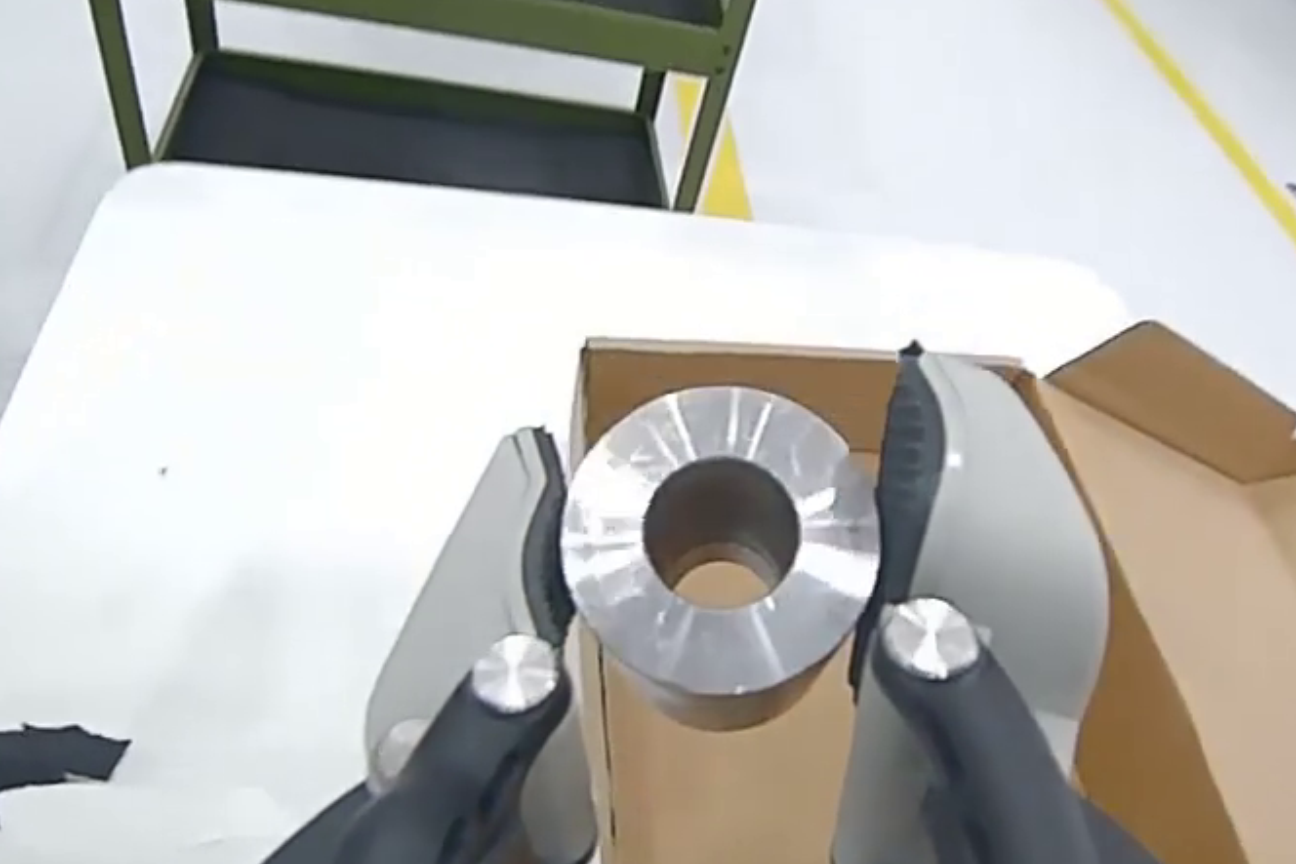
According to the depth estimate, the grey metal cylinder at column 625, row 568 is 107 mm from the camera.
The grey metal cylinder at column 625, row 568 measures 38 mm across.
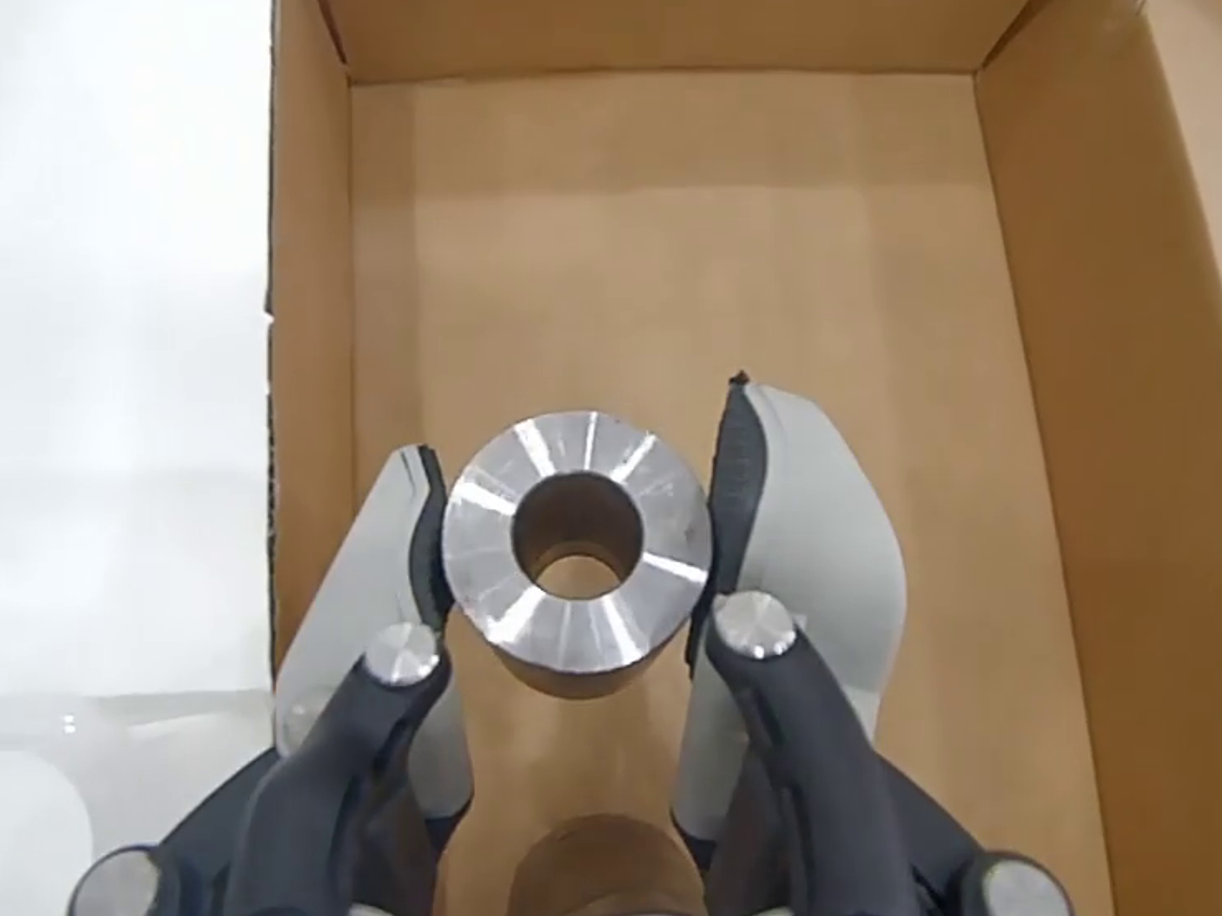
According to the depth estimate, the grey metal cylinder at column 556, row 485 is 113 mm from the camera.
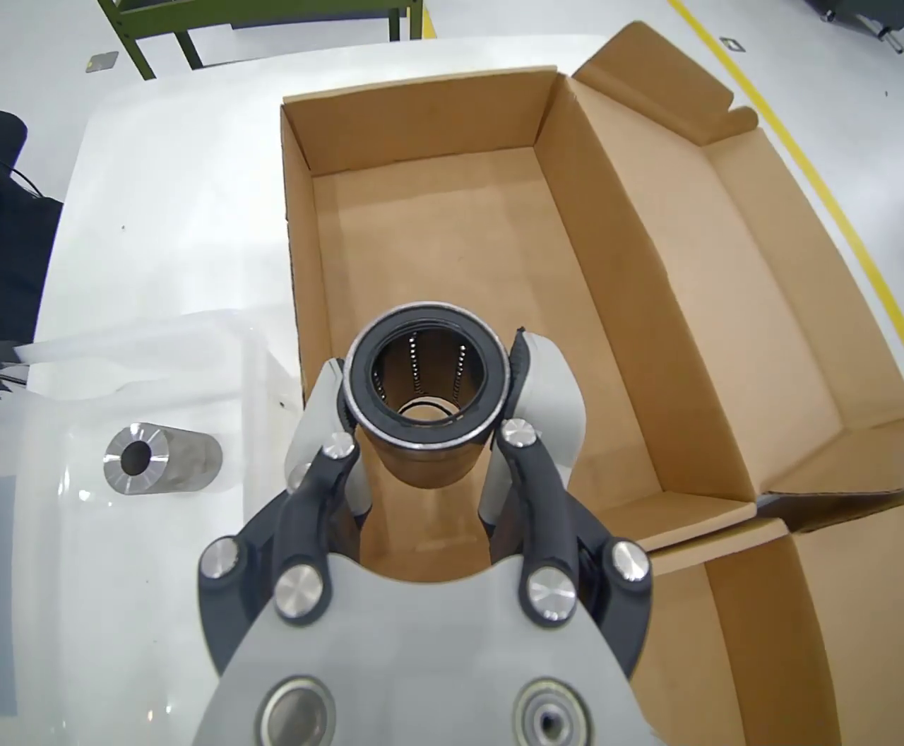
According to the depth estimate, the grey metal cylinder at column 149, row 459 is 176 mm from the camera.
